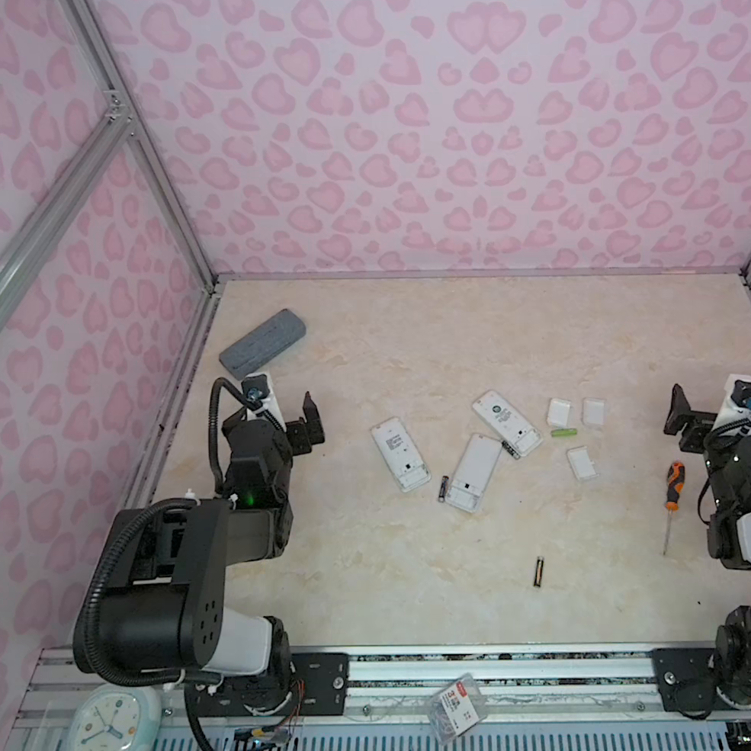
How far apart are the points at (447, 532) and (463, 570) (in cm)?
6.0
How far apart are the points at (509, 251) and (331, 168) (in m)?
0.406
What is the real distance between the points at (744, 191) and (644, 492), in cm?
62.8
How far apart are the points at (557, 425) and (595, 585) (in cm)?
26.3
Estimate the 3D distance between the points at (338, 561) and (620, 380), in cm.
58.3
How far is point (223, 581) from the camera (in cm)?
48.9
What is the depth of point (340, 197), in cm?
110.9
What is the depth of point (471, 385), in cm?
106.1
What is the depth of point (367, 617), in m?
0.805
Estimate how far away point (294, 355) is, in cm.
109.6
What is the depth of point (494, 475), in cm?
93.9
